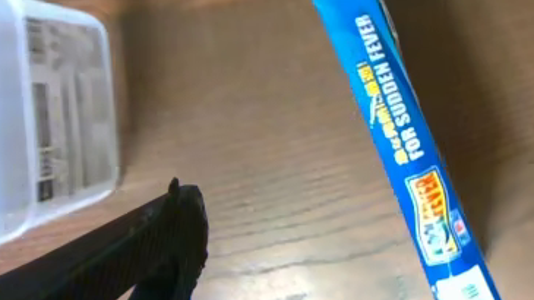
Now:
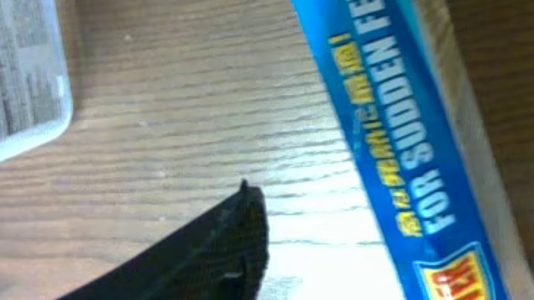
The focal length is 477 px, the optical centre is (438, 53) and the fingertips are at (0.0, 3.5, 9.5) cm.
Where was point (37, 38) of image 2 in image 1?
[104, 117]
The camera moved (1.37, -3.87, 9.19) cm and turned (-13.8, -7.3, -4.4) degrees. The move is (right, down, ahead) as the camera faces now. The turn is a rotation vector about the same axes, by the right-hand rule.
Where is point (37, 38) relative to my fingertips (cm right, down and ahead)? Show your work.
In image 1: (104, 117)
Lens distortion: small
Corrected for the turn = (104, 117) rotated by (13.8, 7.3, 4.4) degrees = (187, -21)
Shift in x = 187 − 37 = 150 px
Pixels from centre = 187 − 438 = -251 px
Depth = (focal length × move right − pixels from centre × move ahead) ÷ shift = (477 × 1.37 − (-251) × 9.19) ÷ 150 = (653.49 − (-2306.69)) ÷ 150 = 2960.18 ÷ 150 = 19.7 cm
Right of the camera ≈ -16.8 cm
Down from the camera ≈ -0.6 cm
From the fingertips = (right, down, depth) − fingertips = (-16.8, -0.6, 19.7) − (0.0, 3.5, 9.5) = (-16.8, -4.1, 10.2) cm
If I closed now, would that point be between the fingertips? no
